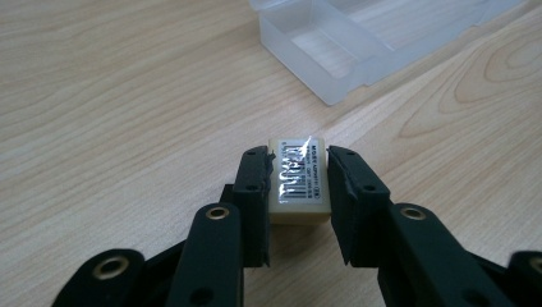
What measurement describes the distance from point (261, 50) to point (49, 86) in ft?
0.410

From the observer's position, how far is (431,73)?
16.7 cm

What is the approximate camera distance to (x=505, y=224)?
117 millimetres

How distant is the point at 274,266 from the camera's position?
0.350 ft

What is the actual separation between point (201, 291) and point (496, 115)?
17.4 cm

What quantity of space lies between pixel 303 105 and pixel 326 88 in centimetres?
1.5

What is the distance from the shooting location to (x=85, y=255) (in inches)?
4.26

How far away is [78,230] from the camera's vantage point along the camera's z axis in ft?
0.372

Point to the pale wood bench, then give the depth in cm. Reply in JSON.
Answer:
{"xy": [115, 96], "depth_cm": 15.4}

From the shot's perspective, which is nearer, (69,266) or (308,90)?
(69,266)

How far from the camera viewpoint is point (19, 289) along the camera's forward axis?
0.102m

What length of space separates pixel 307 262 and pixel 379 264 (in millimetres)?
37

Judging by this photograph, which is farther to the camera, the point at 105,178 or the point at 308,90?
the point at 308,90

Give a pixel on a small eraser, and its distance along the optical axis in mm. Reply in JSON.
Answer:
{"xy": [298, 179], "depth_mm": 92}

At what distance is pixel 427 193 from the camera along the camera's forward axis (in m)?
0.124

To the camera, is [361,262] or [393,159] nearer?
[361,262]

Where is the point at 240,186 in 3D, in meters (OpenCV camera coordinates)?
(-0.008, 0.009, 0.077)

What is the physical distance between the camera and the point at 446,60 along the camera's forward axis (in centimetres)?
17.3

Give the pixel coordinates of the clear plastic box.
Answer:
(357, 44)

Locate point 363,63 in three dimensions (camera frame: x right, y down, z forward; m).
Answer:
(0.047, -0.046, 0.140)
